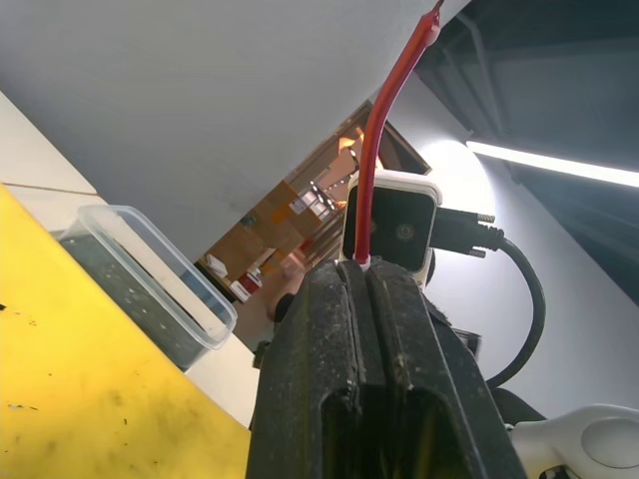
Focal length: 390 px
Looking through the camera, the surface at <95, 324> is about 34 centimeters away.
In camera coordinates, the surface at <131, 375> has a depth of 32 centimeters.
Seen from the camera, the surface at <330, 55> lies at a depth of 88 centimeters.
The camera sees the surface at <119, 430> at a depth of 27 centimeters.
